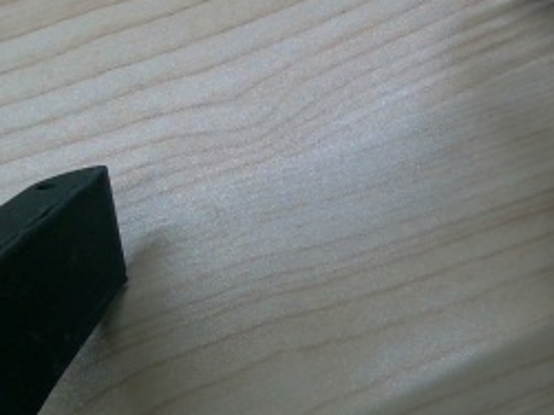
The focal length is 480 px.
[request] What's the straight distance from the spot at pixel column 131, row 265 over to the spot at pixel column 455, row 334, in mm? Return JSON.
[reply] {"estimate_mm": 70}
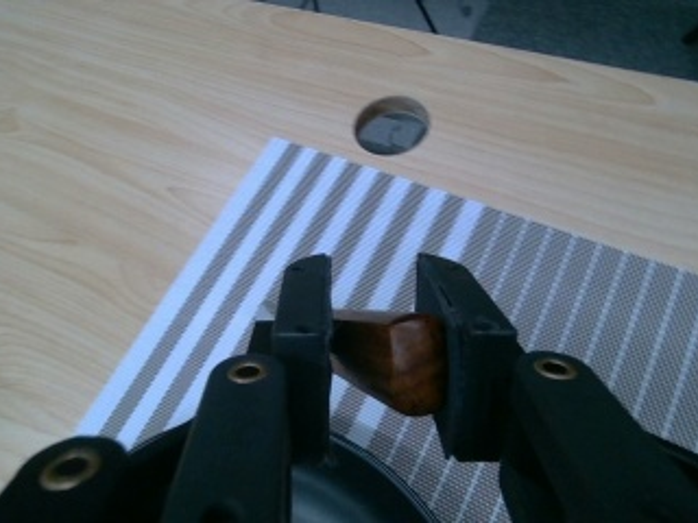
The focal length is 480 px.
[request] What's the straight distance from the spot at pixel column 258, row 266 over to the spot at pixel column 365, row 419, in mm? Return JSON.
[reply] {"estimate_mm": 109}
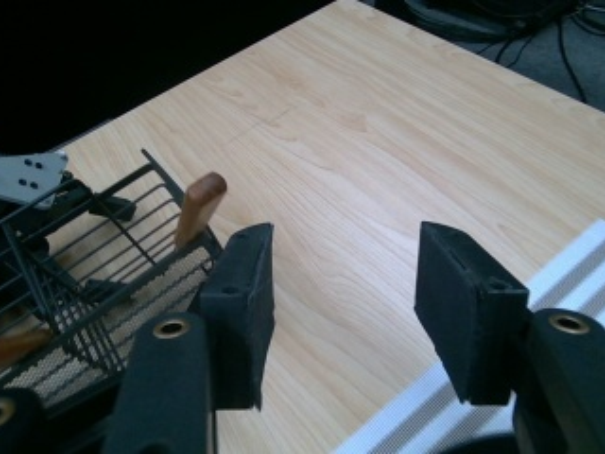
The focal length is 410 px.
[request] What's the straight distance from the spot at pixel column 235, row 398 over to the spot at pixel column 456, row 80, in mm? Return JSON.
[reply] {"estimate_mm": 479}
